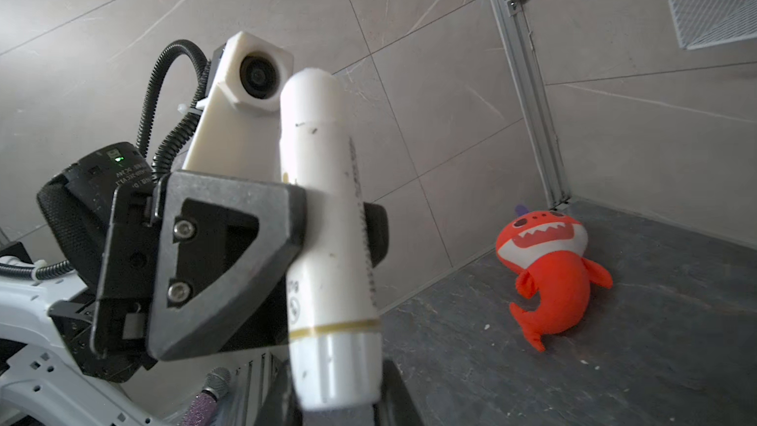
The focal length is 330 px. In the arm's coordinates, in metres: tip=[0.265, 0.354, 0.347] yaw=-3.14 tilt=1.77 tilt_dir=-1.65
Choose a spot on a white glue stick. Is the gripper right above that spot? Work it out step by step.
White glue stick: at (330, 280)
Going straight down, the gripper lands at: (337, 375)
Error right in the image ≈ 0.011 m (as if seen from straight overhead; perspective puts the point's pixel left of the landing spot)
Error up in the image ≈ -0.005 m (as if seen from straight overhead; perspective puts the point's pixel above the landing spot)
Image right, in the arm's axes = (cos(yaw), sin(yaw)) = (cos(-3.14), sin(-3.14)) = (-1.000, -0.002)
Image up, in the arm's axes = (-sin(yaw), cos(yaw)) = (0.002, -1.000)
Move = error right * image right + error up * image up = 0.011 * (-1.000, -0.002) + (-0.005) * (0.002, -1.000) = (-0.011, 0.005) m
Goal = tip + move = (0.265, 0.354) + (-0.011, 0.005) = (0.254, 0.359) m
Distance to move = sqrt((-0.011)^2 + 0.005^2) = 0.012 m
Lined up (within 0.02 m)? 0.012 < 0.02, so yes
